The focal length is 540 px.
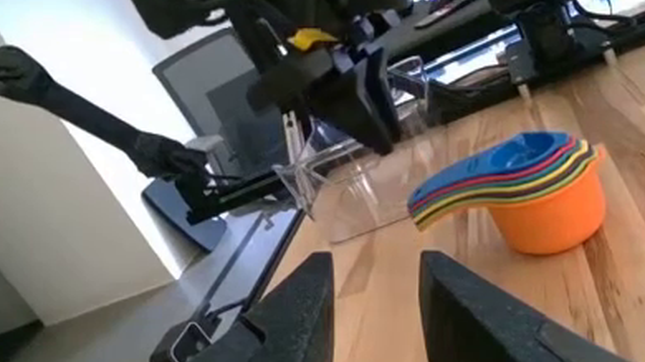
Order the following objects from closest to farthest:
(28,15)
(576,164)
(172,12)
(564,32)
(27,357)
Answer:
(172,12)
(576,164)
(564,32)
(28,15)
(27,357)

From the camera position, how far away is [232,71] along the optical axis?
7.677 feet

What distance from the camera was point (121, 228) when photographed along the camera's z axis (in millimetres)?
3217

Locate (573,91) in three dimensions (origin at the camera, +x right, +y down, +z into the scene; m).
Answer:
(0.299, -0.106, 0.633)

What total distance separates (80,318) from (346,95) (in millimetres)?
3720

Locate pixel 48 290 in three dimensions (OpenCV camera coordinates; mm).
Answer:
(-1777, 710, 3505)

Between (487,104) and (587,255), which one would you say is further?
(487,104)

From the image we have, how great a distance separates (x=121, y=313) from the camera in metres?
3.303

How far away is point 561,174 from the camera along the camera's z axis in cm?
36.1

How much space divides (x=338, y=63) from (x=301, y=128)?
17.40 inches

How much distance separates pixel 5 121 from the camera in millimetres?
3009

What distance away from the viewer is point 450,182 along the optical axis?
415mm

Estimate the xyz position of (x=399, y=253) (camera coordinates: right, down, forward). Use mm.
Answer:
(73, 69, 507)

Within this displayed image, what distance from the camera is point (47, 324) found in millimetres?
3683

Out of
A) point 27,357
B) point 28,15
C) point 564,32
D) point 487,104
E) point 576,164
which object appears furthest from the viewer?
point 27,357

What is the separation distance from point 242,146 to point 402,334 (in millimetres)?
2057

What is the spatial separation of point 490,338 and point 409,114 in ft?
2.362

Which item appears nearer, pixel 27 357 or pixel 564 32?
pixel 564 32

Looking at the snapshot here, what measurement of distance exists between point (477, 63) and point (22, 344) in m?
3.838

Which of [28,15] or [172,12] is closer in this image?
[172,12]

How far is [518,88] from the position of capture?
0.697 m

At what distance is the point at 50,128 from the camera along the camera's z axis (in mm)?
2989

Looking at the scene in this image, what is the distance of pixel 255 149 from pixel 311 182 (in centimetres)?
164.0
